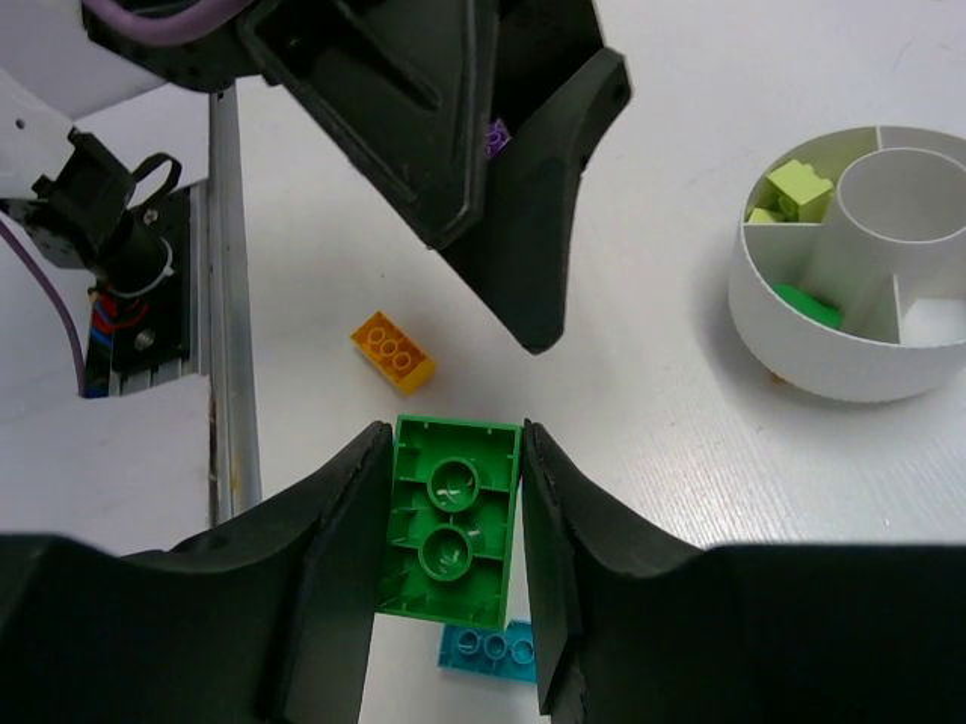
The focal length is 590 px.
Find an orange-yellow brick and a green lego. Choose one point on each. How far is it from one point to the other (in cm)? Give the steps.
Orange-yellow brick: at (387, 347), depth: about 44.6 cm
Green lego: at (455, 468), depth: about 14.3 cm
Difference in the image plane: about 7.7 cm
Depth difference = 44.6 - 14.3 = 30.3 cm
Straight-line distance = sqrt(difference in the image plane^2 + depth difference^2) = sqrt(7.7^2 + 30.3^2) = 31.3 cm
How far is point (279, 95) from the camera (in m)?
0.652
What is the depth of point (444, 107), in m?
0.142
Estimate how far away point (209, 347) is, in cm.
51.3
